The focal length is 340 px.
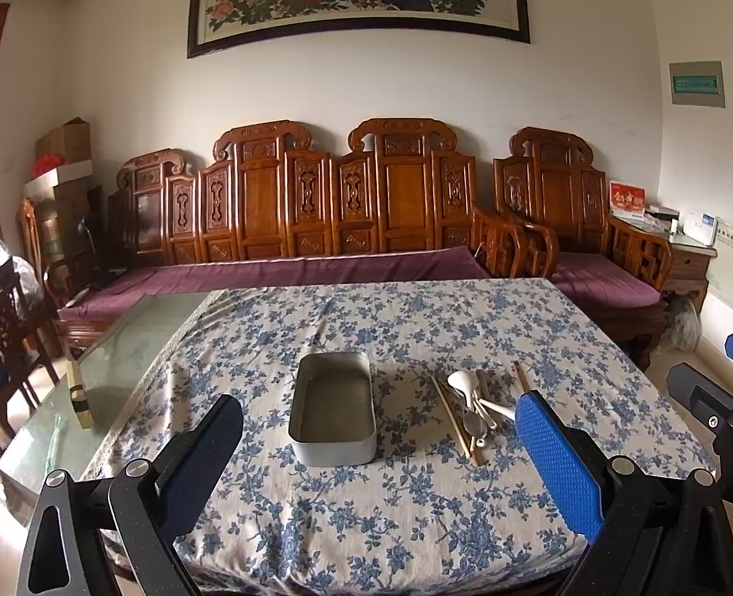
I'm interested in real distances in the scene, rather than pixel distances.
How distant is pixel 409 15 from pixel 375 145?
2.404ft

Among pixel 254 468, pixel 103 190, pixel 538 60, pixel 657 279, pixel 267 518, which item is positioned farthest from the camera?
pixel 103 190

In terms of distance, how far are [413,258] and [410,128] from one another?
0.634 metres

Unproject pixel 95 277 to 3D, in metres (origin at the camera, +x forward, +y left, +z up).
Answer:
(1.394, 1.478, 0.113)

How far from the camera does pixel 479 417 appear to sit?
0.486 m

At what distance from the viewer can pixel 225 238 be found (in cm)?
159.5

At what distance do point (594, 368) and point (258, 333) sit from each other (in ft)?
2.456

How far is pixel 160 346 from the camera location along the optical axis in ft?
2.344

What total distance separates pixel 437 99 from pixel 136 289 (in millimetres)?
1701

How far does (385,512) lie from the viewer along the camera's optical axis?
359 millimetres

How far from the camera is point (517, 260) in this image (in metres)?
1.043

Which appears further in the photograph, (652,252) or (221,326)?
(652,252)

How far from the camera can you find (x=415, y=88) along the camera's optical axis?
1406 millimetres

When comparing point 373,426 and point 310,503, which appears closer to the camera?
point 310,503

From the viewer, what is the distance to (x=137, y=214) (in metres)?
1.580

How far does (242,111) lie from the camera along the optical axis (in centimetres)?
145.4

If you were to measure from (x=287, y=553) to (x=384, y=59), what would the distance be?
1801mm

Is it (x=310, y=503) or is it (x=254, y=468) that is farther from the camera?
(x=254, y=468)

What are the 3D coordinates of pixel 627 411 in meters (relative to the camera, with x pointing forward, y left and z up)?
(0.449, -0.468, -0.204)

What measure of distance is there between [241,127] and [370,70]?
2.275 feet

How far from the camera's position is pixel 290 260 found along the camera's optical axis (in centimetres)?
155.2

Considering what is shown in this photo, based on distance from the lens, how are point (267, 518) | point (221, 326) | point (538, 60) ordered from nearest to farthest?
point (267, 518)
point (221, 326)
point (538, 60)

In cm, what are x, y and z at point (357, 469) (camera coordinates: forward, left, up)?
(42.6, 1.4, -23.7)
